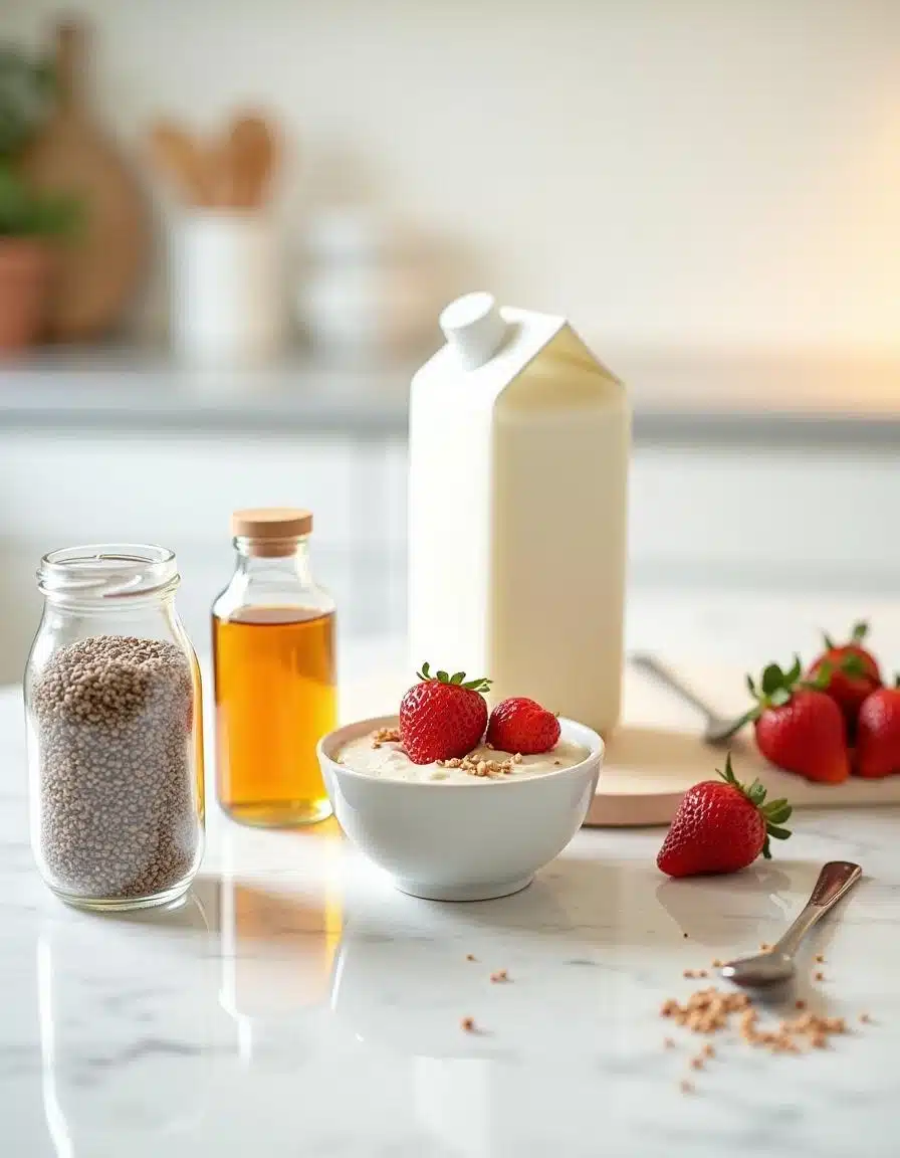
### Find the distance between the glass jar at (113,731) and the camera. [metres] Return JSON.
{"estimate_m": 0.986}

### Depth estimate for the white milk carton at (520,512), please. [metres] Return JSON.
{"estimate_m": 1.149}

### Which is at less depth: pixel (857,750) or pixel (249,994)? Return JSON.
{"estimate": "pixel (249,994)"}

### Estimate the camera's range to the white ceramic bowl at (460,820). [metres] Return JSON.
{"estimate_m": 0.980}

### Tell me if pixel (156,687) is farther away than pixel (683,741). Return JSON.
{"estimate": false}

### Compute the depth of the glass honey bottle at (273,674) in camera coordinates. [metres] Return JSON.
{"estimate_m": 1.099}

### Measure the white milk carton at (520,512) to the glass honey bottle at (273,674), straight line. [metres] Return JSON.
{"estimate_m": 0.143}

